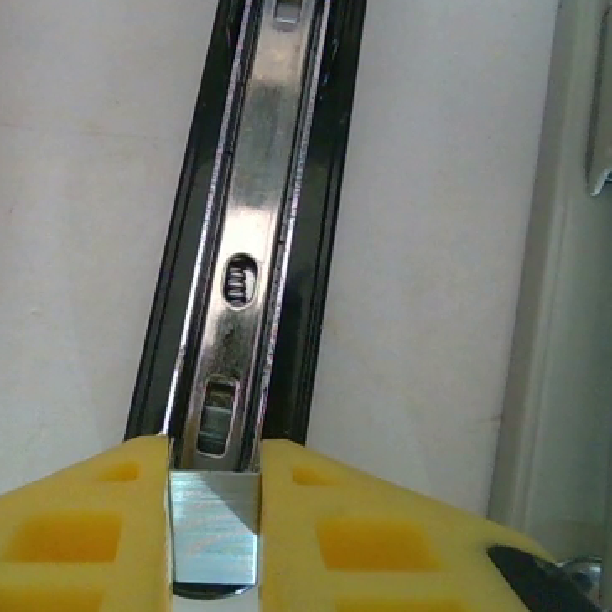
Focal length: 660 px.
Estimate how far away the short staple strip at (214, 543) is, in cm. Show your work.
Actual size ≈ 1.6 cm
Edges: (214, 471), (214, 586)
Size in the image = 586 − 471 = 115 px
Depth = focal length × actual size ÷ size in the image = 660 × 1.6 ÷ 115 = 9.2 cm
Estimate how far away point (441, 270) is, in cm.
14.0
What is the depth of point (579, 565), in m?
0.120
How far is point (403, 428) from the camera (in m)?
0.135
